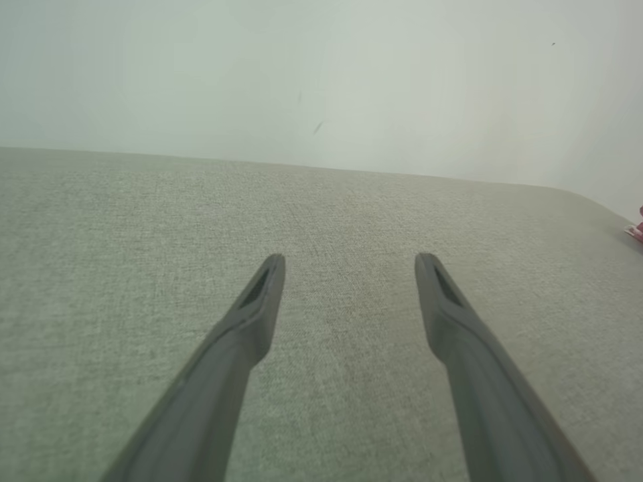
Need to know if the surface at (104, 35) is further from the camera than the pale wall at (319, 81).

No.

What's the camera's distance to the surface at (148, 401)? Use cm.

10.0 centimeters.

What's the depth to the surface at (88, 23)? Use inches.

13.0 inches.

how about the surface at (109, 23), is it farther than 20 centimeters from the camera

Yes.

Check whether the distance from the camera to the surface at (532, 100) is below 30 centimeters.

No.

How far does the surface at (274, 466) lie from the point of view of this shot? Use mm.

92 millimeters.

